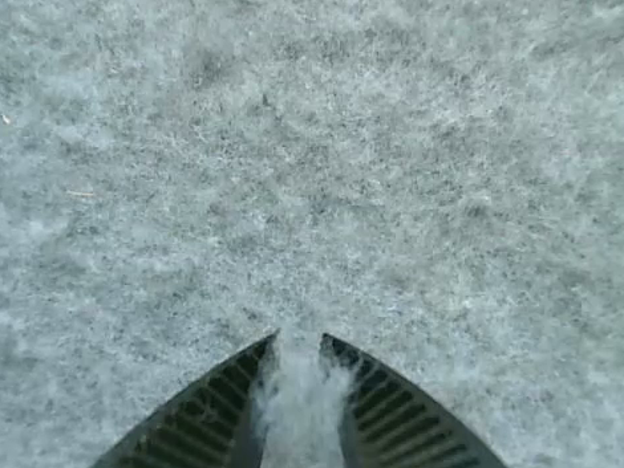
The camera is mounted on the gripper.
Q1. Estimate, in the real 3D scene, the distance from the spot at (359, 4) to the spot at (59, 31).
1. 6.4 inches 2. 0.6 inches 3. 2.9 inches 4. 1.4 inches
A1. 3

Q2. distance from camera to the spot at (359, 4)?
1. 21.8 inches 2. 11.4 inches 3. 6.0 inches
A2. 3

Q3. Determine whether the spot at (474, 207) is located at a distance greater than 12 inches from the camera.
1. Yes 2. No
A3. 2

